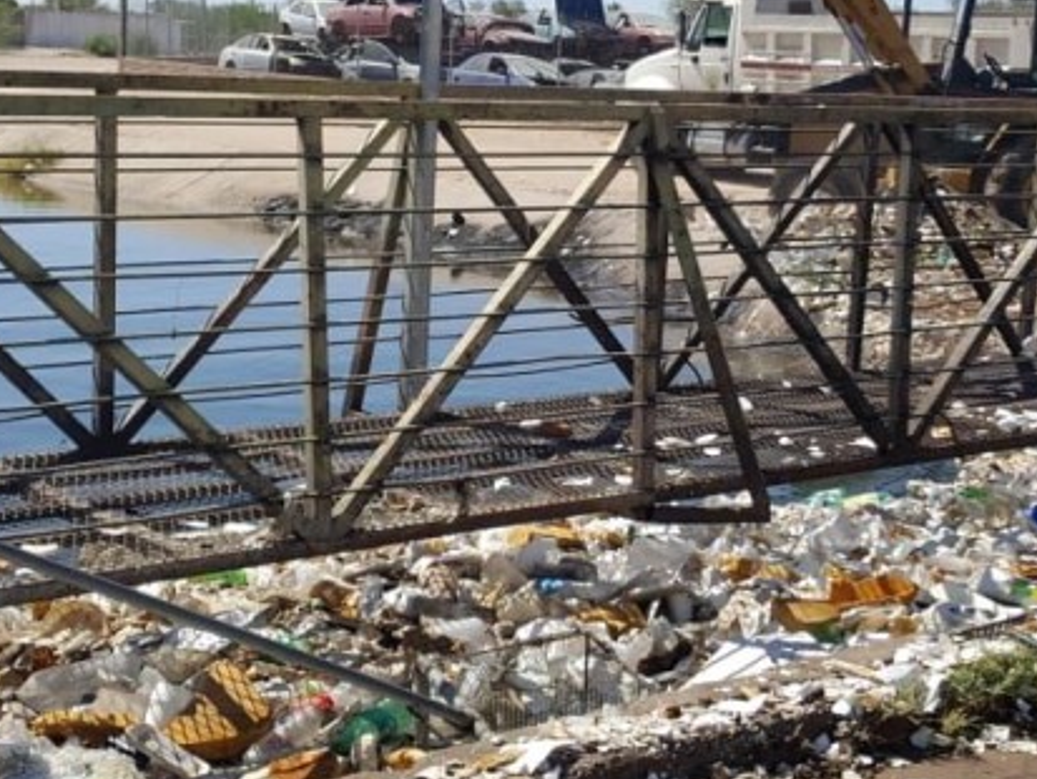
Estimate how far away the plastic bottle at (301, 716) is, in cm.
470.3
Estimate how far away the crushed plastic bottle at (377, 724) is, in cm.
467.6
